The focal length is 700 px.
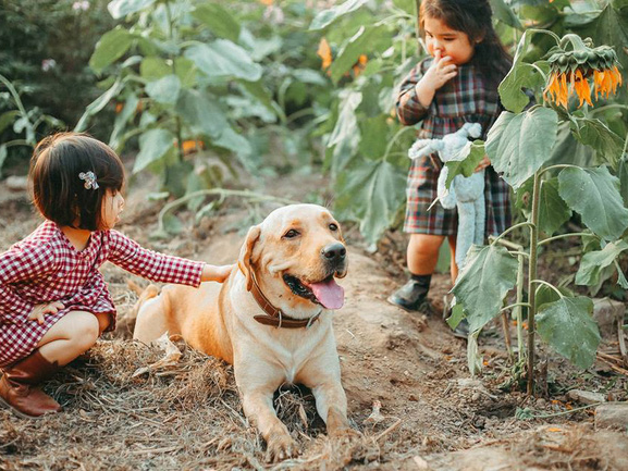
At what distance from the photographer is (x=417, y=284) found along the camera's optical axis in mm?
3762

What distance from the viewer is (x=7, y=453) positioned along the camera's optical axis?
2353 millimetres

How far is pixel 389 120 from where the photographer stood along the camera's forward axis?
14.4 ft

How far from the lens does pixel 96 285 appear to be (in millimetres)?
2878

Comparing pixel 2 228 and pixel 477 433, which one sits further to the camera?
pixel 2 228

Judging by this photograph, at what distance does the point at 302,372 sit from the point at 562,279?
2011 mm

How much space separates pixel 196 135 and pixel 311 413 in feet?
10.6

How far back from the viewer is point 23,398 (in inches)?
103

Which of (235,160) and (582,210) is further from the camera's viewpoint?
(235,160)

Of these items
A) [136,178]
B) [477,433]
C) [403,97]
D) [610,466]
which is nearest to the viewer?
[610,466]

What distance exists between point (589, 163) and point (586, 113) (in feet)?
2.32

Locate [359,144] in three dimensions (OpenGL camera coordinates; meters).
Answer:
(0.28, 0.56, -4.29)

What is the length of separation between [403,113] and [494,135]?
1.12 m

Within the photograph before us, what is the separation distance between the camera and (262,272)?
275 centimetres

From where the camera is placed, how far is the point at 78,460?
233 centimetres

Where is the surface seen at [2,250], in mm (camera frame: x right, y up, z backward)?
(-1947, -95, -4393)

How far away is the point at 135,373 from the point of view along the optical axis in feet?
9.64

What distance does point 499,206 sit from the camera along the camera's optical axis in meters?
3.52

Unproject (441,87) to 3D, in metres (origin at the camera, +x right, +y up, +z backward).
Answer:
(0.62, 0.73, -3.44)

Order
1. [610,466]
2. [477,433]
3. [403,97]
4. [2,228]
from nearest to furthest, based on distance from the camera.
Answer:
[610,466]
[477,433]
[403,97]
[2,228]

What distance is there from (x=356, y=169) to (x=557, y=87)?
200 centimetres

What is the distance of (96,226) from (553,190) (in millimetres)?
1787

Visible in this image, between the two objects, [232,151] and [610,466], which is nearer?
[610,466]
